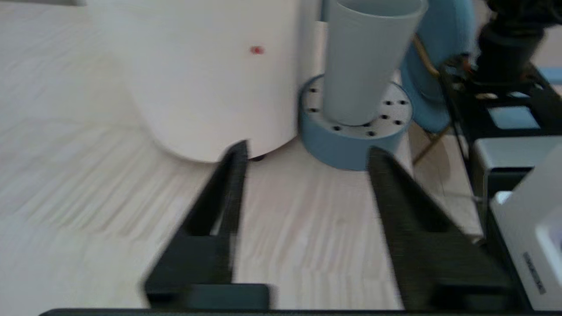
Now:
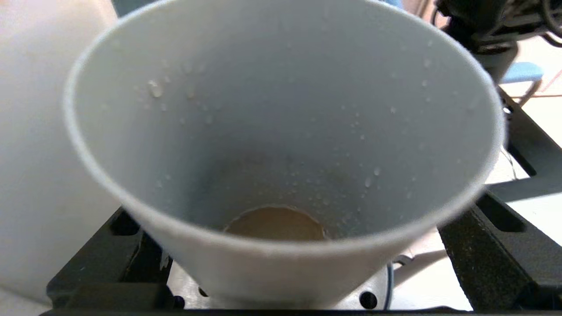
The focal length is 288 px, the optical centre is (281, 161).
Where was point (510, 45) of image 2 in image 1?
[535, 32]
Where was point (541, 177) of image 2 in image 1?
[546, 127]
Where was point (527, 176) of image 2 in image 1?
[535, 126]
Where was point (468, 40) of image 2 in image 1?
[502, 26]
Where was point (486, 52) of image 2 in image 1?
[516, 35]
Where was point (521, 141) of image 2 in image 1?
[541, 106]
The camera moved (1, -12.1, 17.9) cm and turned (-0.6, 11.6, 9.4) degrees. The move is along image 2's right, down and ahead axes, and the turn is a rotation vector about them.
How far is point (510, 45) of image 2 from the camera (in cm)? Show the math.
In image 1: (535, 32)
Lens distortion: small
Without the rotation = (535, 32) rotated by (0.6, -11.6, -9.4) degrees = (427, 15)
Parallax in x = 427 − 510 = -83 px
Pixels from centre = 427 − 281 = 146 px
Depth = (focal length × move right − pixels from centre × move ahead) / parallax = (288 × 1 − 146 × 17.9) / (-83) = (288 − 2613.4) / (-83) = -2325.4 / (-83) = 28.0 cm
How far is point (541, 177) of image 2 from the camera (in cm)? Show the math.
In image 1: (546, 127)
Lens distortion: small
Without the rotation = (546, 127) rotated by (0.6, -11.6, -9.4) degrees = (447, 96)
Parallax in x = 447 − 541 = -94 px
Pixels from centre = 447 − 281 = 166 px
Depth = (focal length × move right − pixels from centre × move ahead) / parallax = (288 × 1 − 166 × 17.9) / (-94) = (288 − 2971.4) / (-94) = -2683.4 / (-94) = 28.5 cm
